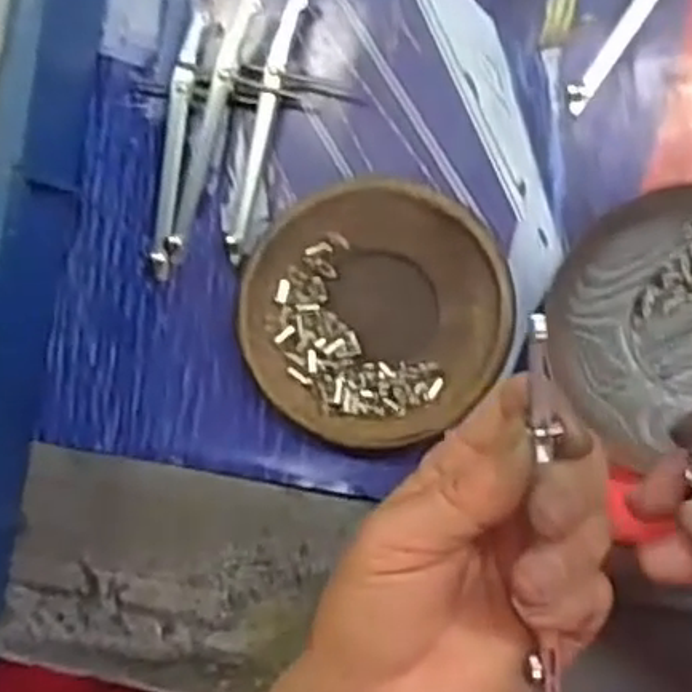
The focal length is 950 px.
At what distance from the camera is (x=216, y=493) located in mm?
428

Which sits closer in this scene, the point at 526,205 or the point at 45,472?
the point at 526,205

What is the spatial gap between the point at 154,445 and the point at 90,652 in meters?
0.097

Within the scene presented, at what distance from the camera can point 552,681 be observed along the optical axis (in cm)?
29.2

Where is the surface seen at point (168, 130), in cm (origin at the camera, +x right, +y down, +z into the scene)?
(-8.0, -9.8, 43.3)

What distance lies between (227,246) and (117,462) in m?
0.109

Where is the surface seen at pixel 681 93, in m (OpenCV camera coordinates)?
(0.138, -0.104, 0.381)

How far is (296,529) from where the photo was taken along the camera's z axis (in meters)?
0.423

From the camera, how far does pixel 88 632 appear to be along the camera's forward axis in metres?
0.447

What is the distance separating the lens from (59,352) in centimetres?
45.0

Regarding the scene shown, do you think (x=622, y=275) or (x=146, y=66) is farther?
(x=146, y=66)

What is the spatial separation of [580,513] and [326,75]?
0.240m

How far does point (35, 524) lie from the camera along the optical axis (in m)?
0.451

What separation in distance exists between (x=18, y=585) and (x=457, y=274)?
0.246 meters

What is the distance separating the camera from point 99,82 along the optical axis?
443 millimetres

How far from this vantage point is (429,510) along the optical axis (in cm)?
28.1

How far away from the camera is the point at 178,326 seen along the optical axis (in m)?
0.436

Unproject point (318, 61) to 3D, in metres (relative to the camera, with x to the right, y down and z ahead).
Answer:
(-0.012, -0.127, 0.422)

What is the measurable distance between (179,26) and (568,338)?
22.6cm

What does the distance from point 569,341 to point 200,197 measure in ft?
0.578
